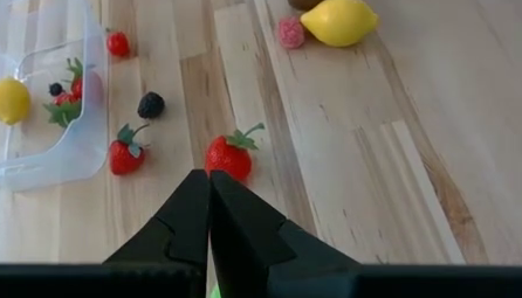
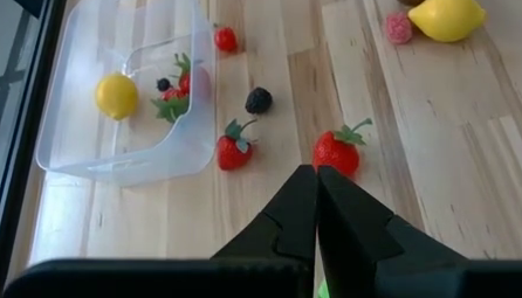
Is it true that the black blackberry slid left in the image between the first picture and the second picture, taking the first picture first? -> no
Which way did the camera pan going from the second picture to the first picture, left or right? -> right
